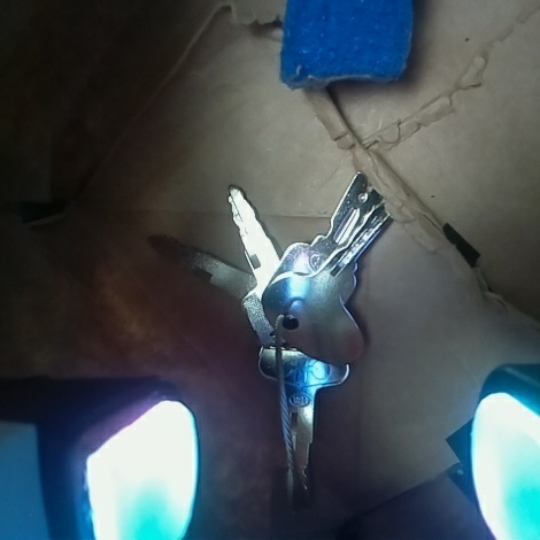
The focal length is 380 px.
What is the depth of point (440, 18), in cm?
9.9
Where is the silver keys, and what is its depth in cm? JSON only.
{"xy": [306, 316], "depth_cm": 11.7}
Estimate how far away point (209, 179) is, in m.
0.119
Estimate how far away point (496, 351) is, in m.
0.110
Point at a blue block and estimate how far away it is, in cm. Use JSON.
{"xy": [349, 36], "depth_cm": 8.4}
